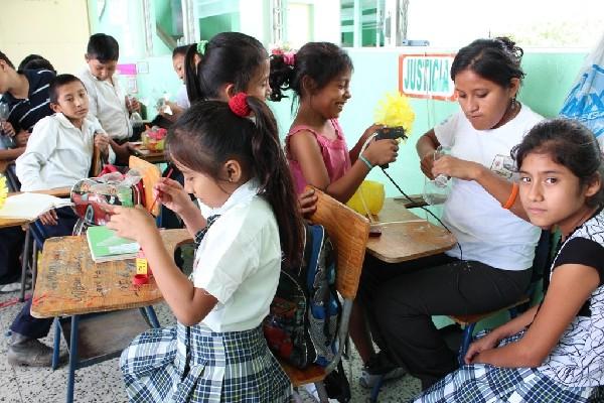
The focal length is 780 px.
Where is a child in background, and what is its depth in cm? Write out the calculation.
Pixel: (49, 171)
Edges: (25, 365), (73, 77)
Apparent size = √((73 - 25)² + (365 - 77)²) = 292 px
Actual size ≈ 117.5 cm
Distance from the camera = focal length × actual size / apparent size = 780 × 117.5 / 292 = 313.9 cm
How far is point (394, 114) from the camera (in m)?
2.365
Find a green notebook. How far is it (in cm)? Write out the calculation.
Pixel: (110, 245)
Edges: (86, 236), (137, 253)
Apparent size = √((137 - 86)² + (253 - 236)²) = 54 px
Actual size ≈ 15.3 cm
Distance from the camera = focal length × actual size / apparent size = 780 × 15.3 / 54 = 221.0 cm
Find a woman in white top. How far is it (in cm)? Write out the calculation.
Pixel: (465, 217)
Edges: (414, 374), (513, 44)
Apparent size = √((513 - 414)² + (374 - 44)²) = 345 px
Actual size ≈ 97.8 cm
Distance from the camera = focal length × actual size / apparent size = 780 × 97.8 / 345 = 221.1 cm
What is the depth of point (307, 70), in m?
2.408
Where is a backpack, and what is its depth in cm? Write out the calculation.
Pixel: (306, 305)
Edges: (297, 367), (319, 225)
Apparent size = √((319 - 297)² + (367 - 225)²) = 144 px
Actual size ≈ 36.9 cm
Distance from the camera = focal length × actual size / apparent size = 780 × 36.9 / 144 = 199.9 cm
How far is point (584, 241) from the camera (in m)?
1.762
